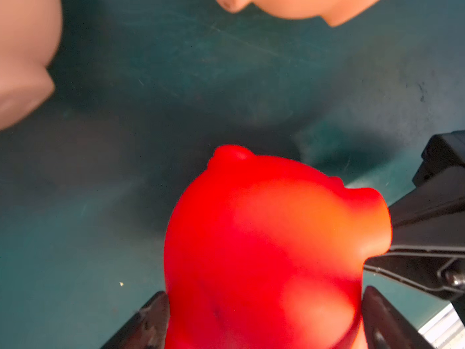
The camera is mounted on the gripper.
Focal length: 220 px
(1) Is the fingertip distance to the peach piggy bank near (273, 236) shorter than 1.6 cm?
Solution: no
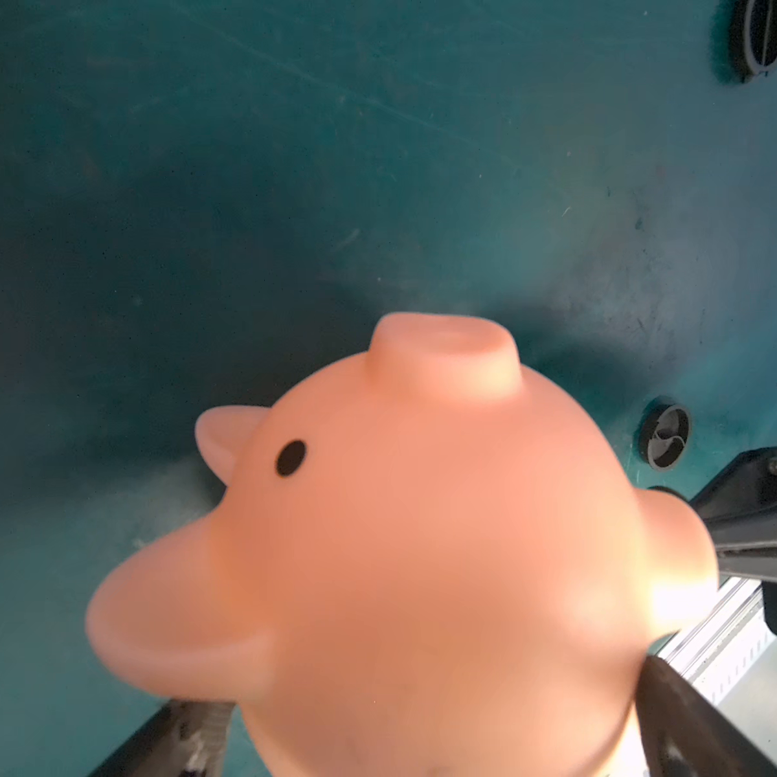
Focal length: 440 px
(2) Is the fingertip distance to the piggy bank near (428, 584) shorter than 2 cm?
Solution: no
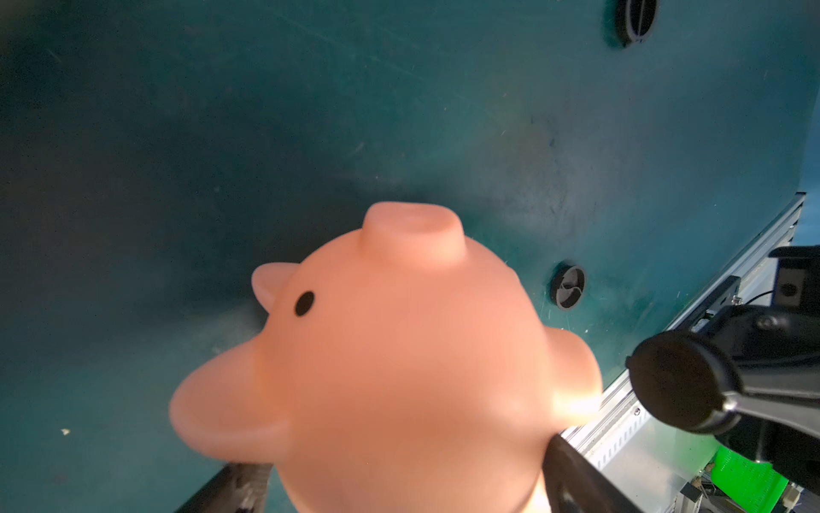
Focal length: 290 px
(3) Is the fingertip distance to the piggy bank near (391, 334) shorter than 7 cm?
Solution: yes
